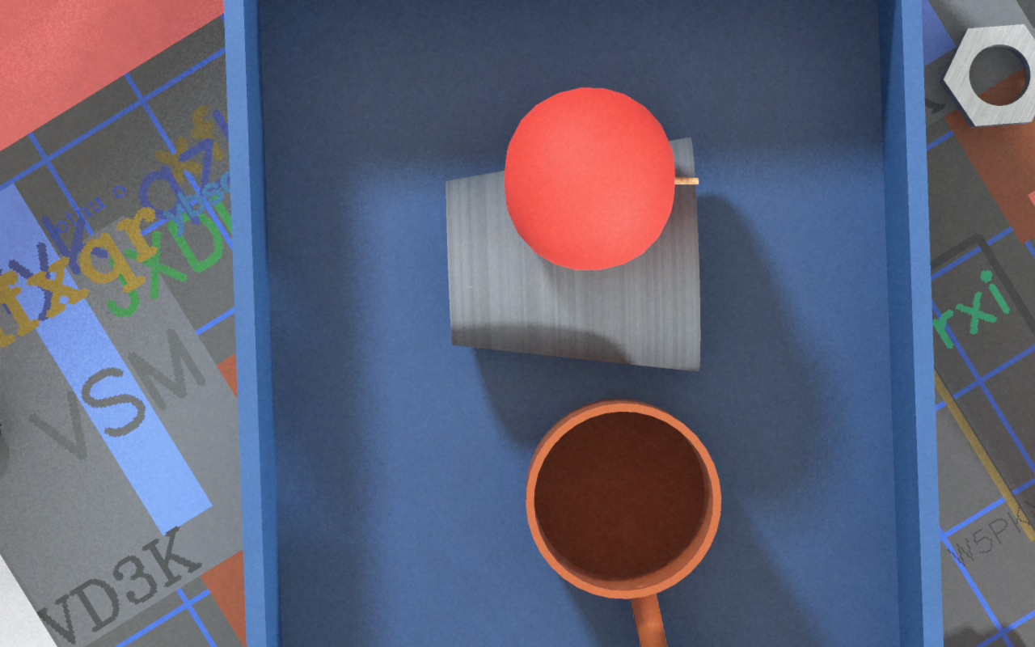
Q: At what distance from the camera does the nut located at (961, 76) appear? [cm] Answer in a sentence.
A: The camera sees the nut located at (961, 76) at a depth of 190 cm.
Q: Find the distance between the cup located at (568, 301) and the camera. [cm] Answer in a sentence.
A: The estimated depth of the cup located at (568, 301) from the camera is 184 cm.
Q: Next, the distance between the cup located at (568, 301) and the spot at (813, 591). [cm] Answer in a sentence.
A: The direct distance between the cup located at (568, 301) and the spot at (813, 591) works out to 17 cm.
